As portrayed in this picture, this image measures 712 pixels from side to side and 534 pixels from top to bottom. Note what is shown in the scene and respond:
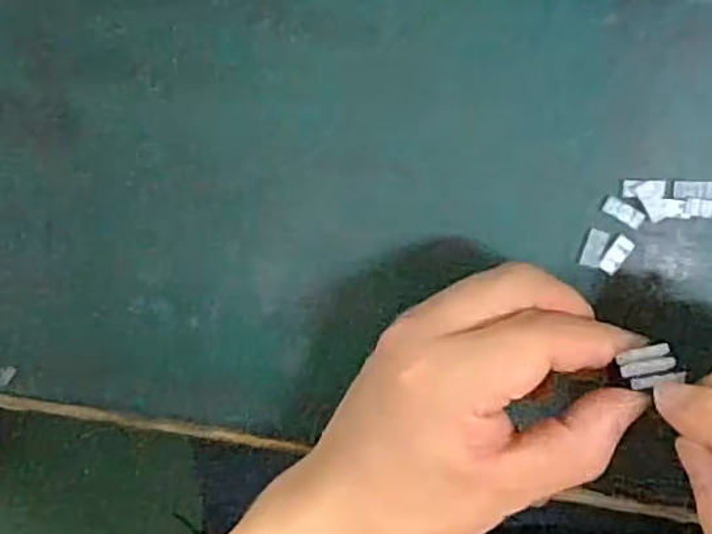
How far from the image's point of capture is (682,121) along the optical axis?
294mm

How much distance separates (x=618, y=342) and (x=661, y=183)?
0.077m

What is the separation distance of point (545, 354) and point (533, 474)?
4.1 centimetres

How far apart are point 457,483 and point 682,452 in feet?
0.239

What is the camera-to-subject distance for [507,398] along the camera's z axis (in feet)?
0.793

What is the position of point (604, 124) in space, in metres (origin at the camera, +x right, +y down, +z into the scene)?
(0.098, -0.056, 0.297)

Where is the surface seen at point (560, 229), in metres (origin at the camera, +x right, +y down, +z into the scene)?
(0.084, -0.015, 0.305)

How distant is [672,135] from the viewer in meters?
0.295

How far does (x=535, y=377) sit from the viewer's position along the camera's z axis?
0.246 metres

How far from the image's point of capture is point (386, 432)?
0.807ft

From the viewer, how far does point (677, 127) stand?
29.5 cm

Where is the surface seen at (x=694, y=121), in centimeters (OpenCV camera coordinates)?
(13.3, -5.7, 29.4)

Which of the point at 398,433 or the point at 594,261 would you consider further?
the point at 594,261

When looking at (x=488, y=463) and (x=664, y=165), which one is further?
(x=664, y=165)

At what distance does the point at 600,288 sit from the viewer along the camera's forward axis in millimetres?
306

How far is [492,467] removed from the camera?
249mm

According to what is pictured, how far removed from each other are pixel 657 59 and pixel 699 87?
2.0cm

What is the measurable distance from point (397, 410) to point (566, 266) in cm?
10.7

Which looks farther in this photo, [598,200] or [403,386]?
[598,200]

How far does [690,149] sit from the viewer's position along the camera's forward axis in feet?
0.968

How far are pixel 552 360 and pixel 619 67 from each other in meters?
0.123
